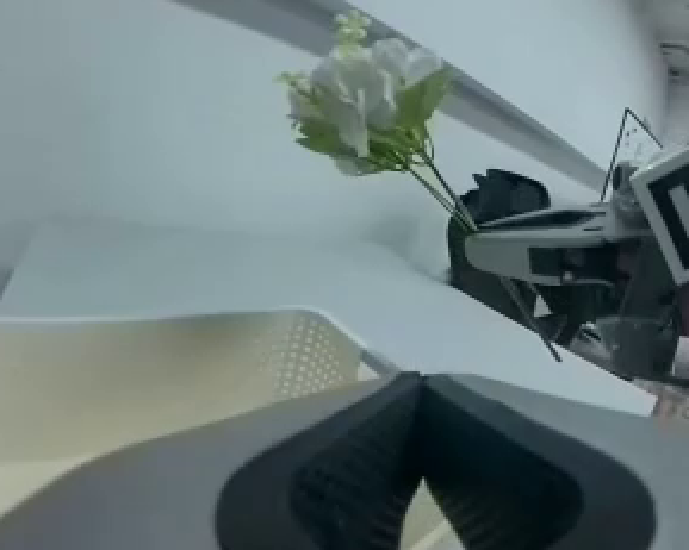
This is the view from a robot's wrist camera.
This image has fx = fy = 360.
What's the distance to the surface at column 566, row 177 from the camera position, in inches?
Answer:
About 86.7 in.
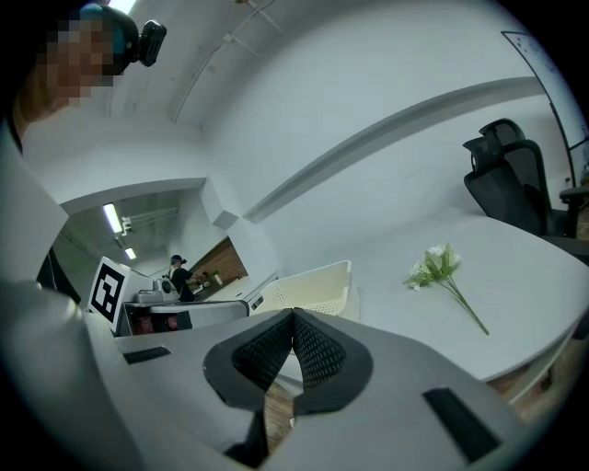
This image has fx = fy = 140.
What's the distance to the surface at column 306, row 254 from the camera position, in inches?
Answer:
About 57.3 in.
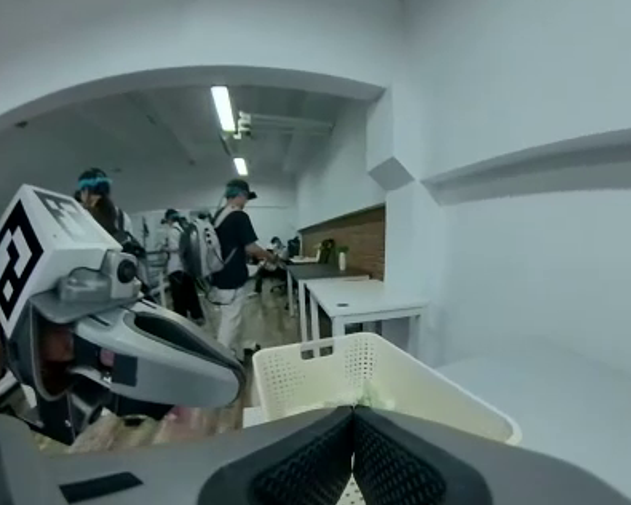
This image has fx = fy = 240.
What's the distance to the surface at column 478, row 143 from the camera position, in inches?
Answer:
About 36.8 in.
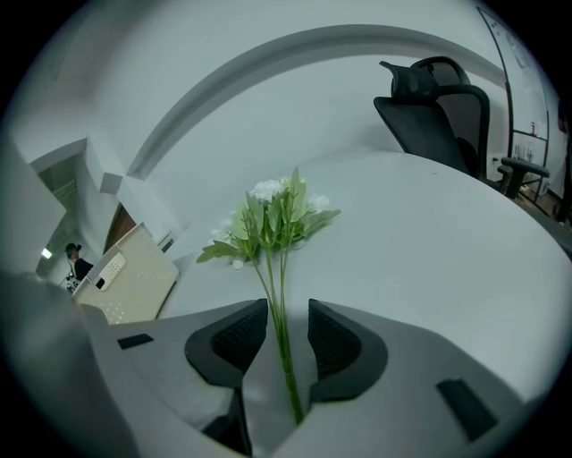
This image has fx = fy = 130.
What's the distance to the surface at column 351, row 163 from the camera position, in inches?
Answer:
About 16.0 in.
